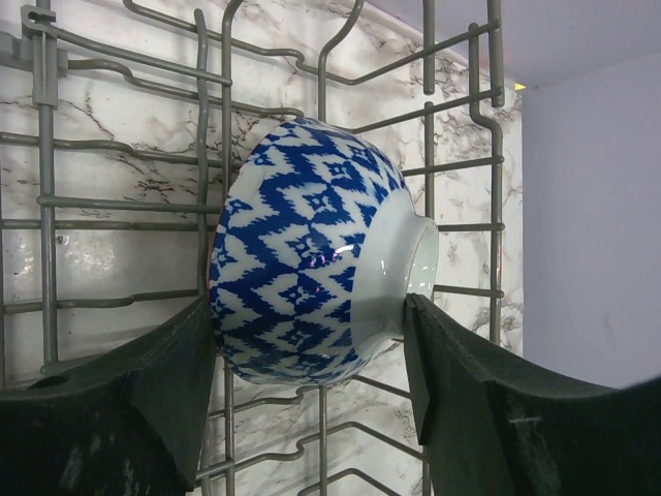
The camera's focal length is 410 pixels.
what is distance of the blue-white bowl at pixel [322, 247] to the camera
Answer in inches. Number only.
4.9
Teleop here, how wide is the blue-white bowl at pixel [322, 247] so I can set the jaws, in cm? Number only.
6.5
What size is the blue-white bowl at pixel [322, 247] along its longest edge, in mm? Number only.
92
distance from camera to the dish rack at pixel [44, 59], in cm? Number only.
13.9
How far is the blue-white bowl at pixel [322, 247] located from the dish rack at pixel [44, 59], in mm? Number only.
117
